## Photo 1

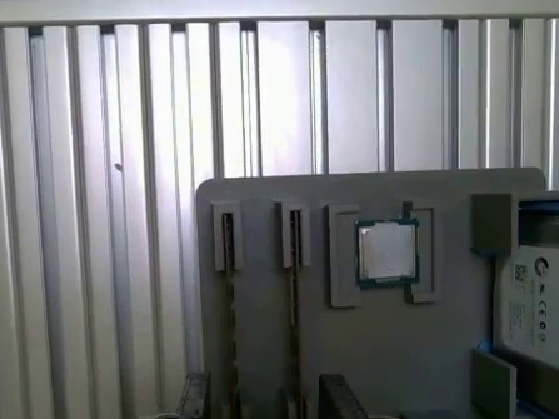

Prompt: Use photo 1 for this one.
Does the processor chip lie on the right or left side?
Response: right

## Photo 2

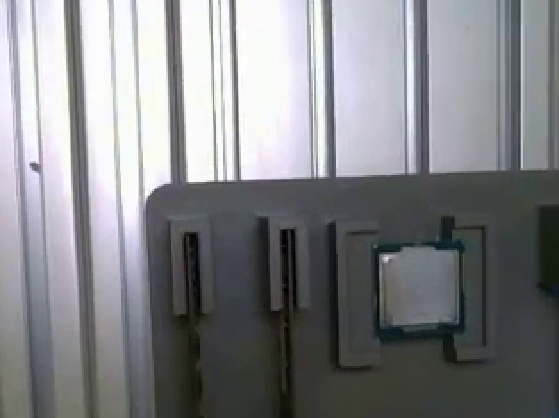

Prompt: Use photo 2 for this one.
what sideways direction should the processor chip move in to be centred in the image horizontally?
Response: left

